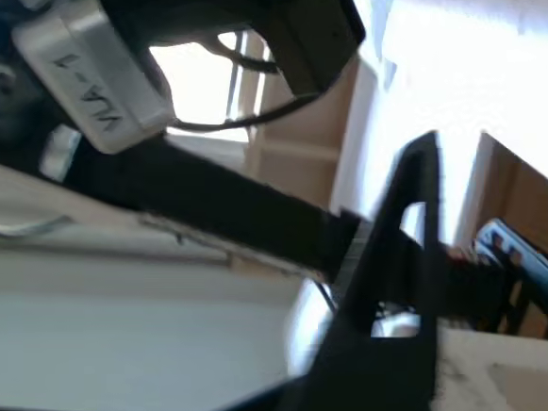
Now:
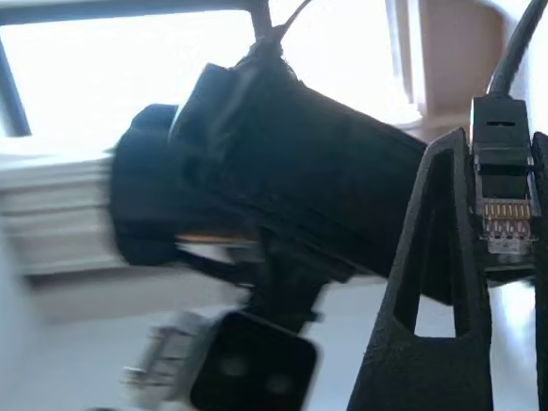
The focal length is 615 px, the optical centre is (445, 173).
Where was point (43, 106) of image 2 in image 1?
out of view
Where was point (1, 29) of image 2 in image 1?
out of view
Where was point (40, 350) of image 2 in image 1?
out of view
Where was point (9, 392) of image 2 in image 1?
out of view
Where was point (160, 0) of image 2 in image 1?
out of view
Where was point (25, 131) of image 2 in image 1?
out of view
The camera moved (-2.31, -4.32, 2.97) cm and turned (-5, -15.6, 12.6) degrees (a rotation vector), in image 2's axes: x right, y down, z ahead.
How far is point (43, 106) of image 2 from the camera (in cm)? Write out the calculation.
Same point in image 1: out of view, so can't triangulate
Depth ≈ 251.9 cm
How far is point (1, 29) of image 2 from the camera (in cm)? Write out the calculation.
Same point in image 1: out of view, so can't triangulate
Depth ≈ 238.6 cm
